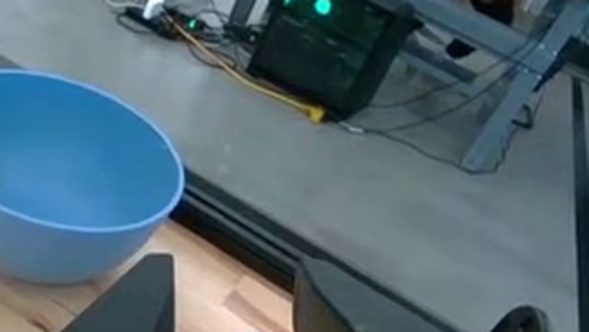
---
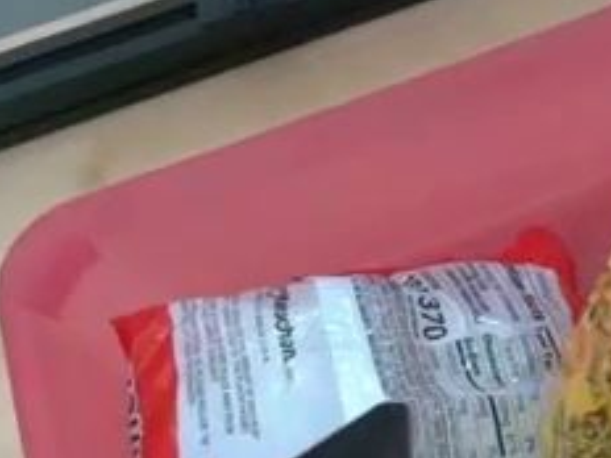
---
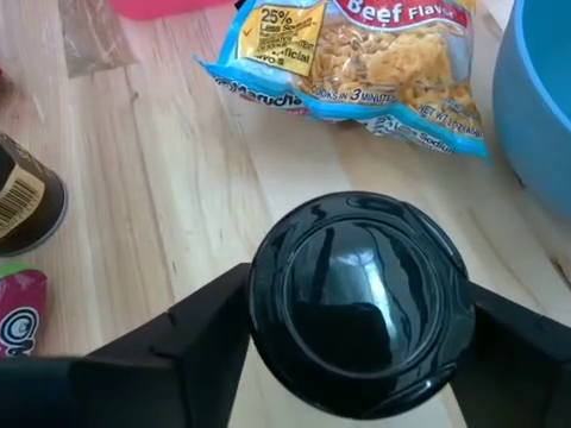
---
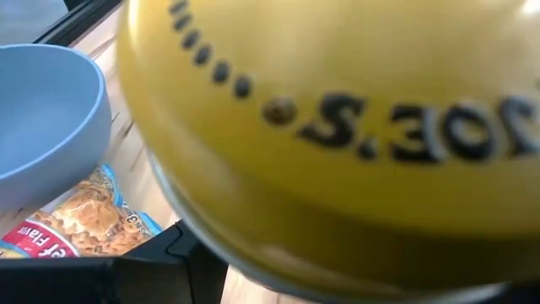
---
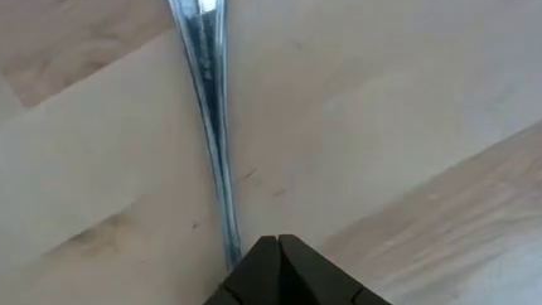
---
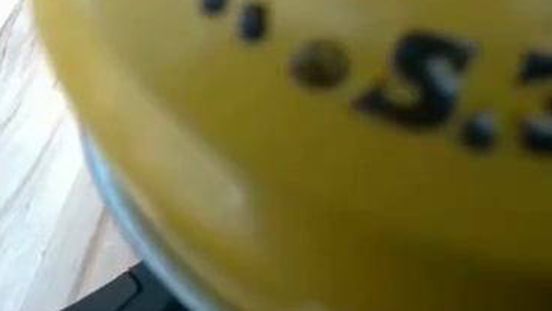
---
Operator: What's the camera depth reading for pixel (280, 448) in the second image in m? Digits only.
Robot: 0.18
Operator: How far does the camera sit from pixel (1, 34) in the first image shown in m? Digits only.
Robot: 2.43
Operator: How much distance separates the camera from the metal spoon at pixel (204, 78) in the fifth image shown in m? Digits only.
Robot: 0.13
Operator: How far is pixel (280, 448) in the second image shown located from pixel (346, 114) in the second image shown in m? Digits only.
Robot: 0.08
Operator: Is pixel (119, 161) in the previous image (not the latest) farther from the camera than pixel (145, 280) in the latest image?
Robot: Yes.
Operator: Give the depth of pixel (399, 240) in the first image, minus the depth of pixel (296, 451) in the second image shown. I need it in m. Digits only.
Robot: 2.30
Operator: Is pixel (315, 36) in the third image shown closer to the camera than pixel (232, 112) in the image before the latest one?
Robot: No.
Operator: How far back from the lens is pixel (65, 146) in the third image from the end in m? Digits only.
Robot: 0.18
